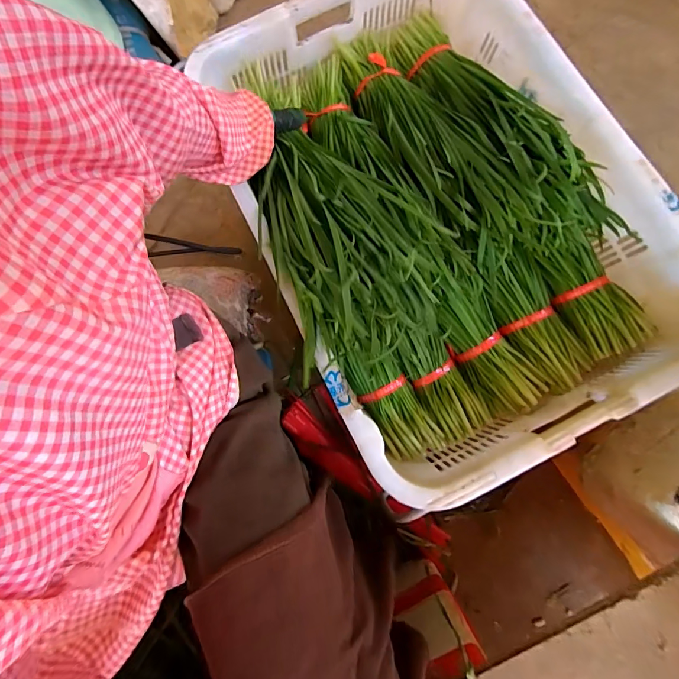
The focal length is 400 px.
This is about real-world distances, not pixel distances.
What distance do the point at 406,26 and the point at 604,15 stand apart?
701 mm

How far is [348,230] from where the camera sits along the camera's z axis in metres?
0.46

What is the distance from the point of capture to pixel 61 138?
17.1 cm

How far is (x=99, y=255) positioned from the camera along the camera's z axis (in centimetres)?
19.7

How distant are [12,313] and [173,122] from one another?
0.20m

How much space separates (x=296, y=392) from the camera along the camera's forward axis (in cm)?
81.4

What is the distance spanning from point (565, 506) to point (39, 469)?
0.95 metres

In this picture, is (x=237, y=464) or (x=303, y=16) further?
(x=303, y=16)

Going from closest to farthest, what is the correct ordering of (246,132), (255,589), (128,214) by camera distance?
(128,214)
(255,589)
(246,132)

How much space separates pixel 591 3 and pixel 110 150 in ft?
4.32

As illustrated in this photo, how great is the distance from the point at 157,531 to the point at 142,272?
11.54 inches

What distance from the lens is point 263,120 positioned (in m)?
0.44

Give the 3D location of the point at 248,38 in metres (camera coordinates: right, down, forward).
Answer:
(-0.130, -0.432, 0.522)

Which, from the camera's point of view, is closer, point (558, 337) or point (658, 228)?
point (658, 228)

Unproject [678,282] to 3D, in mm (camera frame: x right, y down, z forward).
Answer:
(432, -77, 527)

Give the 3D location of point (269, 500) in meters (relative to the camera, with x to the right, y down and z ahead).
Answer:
(-0.066, 0.146, 0.377)

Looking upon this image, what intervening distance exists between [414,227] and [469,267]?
0.10 metres

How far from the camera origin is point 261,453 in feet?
1.28

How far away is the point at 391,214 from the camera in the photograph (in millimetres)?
503

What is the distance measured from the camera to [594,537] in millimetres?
796

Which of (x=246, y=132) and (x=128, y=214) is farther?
(x=246, y=132)

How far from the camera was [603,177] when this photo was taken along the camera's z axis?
52.3cm

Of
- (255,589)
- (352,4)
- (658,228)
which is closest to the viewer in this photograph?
(255,589)
